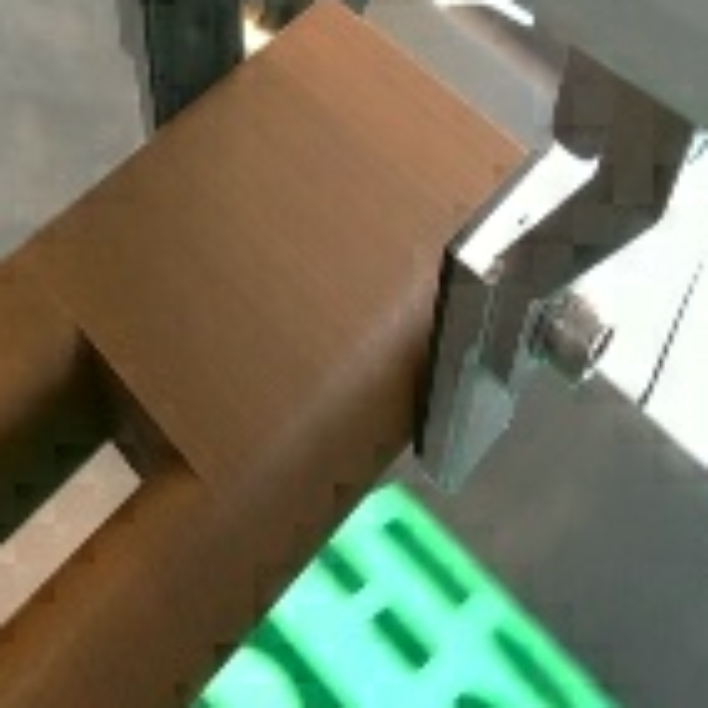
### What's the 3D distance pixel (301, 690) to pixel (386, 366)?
About 21.4 cm.

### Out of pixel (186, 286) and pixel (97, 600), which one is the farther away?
I think pixel (186, 286).

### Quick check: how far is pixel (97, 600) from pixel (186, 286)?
4.0 cm

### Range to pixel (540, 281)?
Pixel (540, 281) sits about 10.8 cm away.

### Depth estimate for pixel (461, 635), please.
Looks like 38.7 cm.

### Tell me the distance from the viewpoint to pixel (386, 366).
I'd estimate 11.6 cm.

